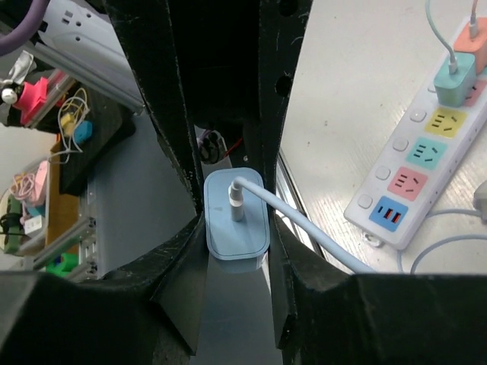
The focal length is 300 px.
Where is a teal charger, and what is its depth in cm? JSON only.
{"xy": [453, 87], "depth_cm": 31.5}
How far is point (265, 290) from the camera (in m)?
0.446
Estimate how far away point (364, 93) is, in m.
0.455
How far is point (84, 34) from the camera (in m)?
0.390
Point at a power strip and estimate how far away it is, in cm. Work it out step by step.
Position in the image: (434, 136)
Edges: (406, 112), (467, 150)
Size in pixels = √((467 - 406)² + (150 - 112)²) = 72 px
Physical size ≈ 8.2 cm
Depth = focal length · physical size / size in pixels = 300 · 8.2 / 72 = 34.2 cm
